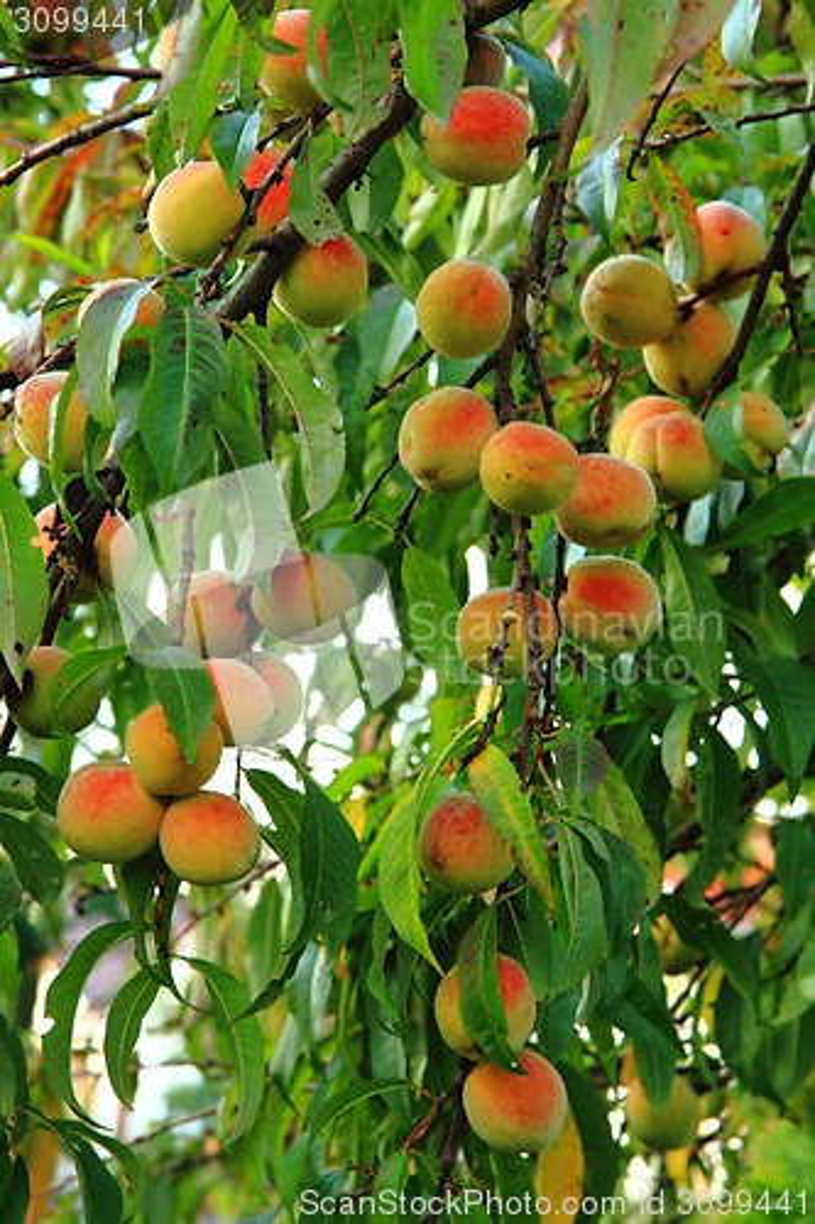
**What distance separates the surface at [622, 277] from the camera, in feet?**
6

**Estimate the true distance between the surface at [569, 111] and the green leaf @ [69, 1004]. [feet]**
2

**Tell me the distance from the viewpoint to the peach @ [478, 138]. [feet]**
5

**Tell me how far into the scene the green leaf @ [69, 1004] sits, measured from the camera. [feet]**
5

